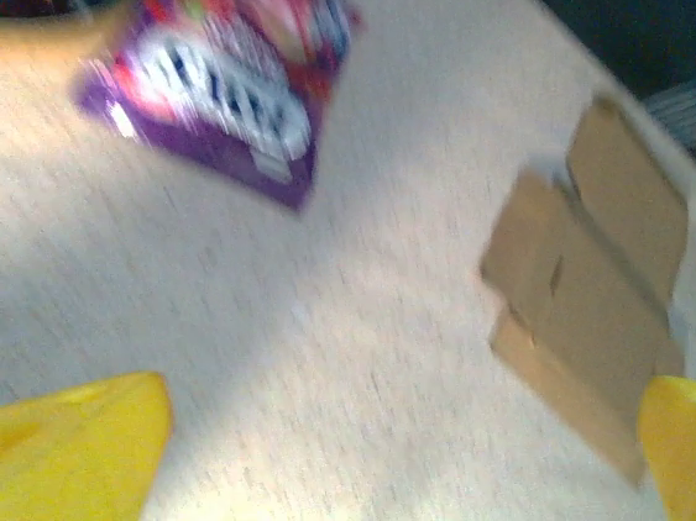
* **the purple snack packet @ x=220, y=75 side relative to gripper (left/right):** left
* **sideways offset of the box @ x=581, y=261 from fingertips:** right: 19 cm
* **approach-axis distance from the fingertips to the purple snack packet @ x=220, y=75:** 21 cm
